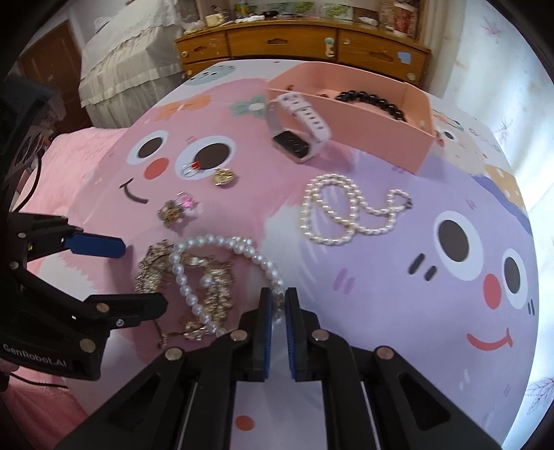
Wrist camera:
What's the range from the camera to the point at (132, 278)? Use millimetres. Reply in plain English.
Along the camera's viewing axis, the point at (132, 278) is 147mm out.
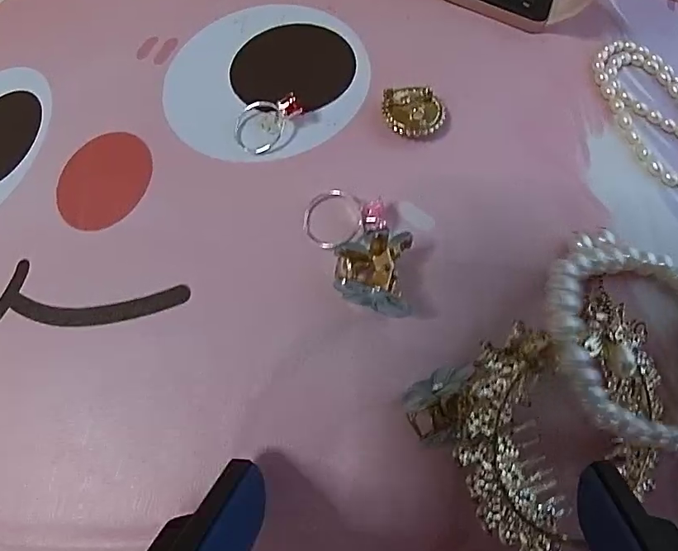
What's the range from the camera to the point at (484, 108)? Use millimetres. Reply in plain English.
Along the camera's viewing axis, the point at (484, 108) is 155mm out.
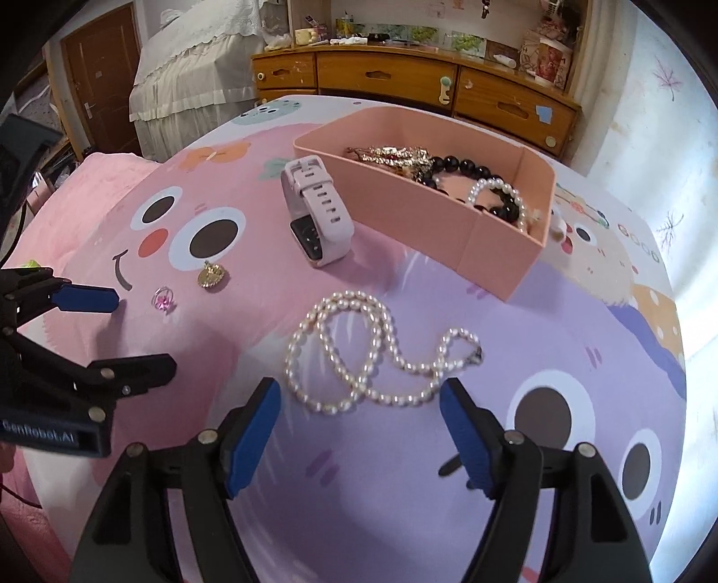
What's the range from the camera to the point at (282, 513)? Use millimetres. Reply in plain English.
Along the camera's viewing axis, the point at (282, 513) is 93mm out.
